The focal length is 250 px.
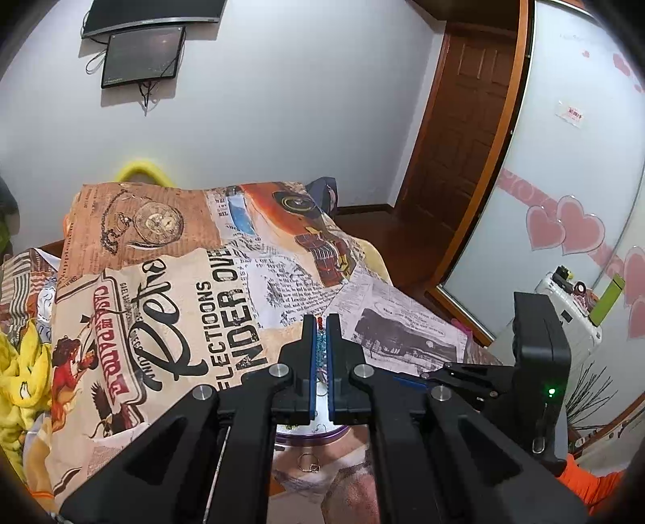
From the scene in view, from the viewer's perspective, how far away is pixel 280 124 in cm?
130.5

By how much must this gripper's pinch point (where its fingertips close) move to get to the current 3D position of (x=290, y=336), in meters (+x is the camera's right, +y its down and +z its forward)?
(-0.044, 0.068, 0.192)

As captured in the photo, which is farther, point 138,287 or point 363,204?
point 363,204

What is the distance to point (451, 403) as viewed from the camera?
59 mm

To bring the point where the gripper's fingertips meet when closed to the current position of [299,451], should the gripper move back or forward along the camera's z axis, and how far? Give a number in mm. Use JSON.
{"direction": "forward", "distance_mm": 66}

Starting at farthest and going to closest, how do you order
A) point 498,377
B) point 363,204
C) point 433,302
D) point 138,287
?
point 363,204 → point 433,302 → point 138,287 → point 498,377

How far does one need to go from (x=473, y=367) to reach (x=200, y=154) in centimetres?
143.3

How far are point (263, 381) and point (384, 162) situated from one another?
2.18 metres

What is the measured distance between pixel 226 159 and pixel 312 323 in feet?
4.64

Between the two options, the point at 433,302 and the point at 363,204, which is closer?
the point at 433,302

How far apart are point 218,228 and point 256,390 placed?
0.58 metres

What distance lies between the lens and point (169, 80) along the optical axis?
2.593 feet

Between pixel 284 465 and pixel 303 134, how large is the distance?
5.272 feet

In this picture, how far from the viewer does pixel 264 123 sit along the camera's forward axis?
1251 millimetres

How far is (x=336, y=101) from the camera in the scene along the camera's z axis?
1393mm

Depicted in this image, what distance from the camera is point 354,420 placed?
0.07m

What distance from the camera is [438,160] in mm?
1763

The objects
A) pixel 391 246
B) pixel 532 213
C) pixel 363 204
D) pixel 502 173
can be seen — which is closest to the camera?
pixel 532 213

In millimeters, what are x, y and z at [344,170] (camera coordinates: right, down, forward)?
(158, -684, 1802)

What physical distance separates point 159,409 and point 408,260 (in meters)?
1.77

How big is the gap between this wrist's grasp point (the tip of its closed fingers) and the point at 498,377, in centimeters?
15.7

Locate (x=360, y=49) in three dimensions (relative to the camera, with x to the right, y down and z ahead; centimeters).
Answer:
(24.8, -140.3, 119.5)

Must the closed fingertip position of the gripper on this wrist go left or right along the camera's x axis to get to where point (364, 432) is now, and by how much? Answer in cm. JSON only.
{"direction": "right", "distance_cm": 4.5}

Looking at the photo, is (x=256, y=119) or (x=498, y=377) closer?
(x=498, y=377)

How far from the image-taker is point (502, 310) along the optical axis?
1023 millimetres

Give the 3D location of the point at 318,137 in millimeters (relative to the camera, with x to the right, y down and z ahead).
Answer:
(-31, -815, 1505)

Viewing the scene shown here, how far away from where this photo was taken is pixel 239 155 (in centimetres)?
129.2
